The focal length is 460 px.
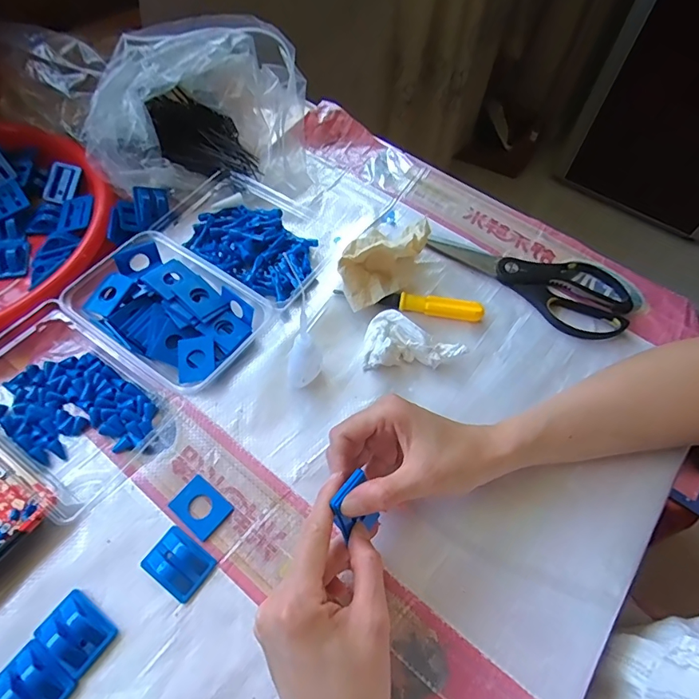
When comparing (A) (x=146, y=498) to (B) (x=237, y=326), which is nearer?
(A) (x=146, y=498)

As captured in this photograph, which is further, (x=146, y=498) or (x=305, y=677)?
(x=146, y=498)

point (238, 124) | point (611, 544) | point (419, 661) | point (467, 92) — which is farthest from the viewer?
point (467, 92)

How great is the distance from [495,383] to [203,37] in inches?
18.76

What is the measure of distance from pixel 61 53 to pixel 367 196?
350 millimetres

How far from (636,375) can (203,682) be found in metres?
0.392

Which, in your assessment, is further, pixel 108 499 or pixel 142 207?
pixel 142 207

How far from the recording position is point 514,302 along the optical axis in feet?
1.521

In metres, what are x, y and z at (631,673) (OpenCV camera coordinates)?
(0.199, 0.228, 0.322)

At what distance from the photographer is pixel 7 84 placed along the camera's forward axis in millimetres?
542

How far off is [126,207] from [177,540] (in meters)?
0.342

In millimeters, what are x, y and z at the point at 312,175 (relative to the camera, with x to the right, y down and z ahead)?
(-45, -211, 554)

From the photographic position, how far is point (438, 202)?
1.756 feet

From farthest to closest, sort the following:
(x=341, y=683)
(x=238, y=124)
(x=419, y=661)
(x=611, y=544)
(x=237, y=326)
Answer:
1. (x=238, y=124)
2. (x=237, y=326)
3. (x=611, y=544)
4. (x=419, y=661)
5. (x=341, y=683)

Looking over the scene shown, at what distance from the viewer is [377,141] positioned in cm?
59.1

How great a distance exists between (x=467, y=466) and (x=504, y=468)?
1.53 inches

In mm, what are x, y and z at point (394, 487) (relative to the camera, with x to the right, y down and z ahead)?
(29, 88, 291)

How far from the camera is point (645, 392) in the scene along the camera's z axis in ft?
1.209

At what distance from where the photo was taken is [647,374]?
377 millimetres

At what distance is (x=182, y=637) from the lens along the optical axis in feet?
1.021

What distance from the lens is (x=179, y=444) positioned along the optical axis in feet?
1.240

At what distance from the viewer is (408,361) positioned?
42.2 centimetres

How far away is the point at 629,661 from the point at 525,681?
8.7 centimetres
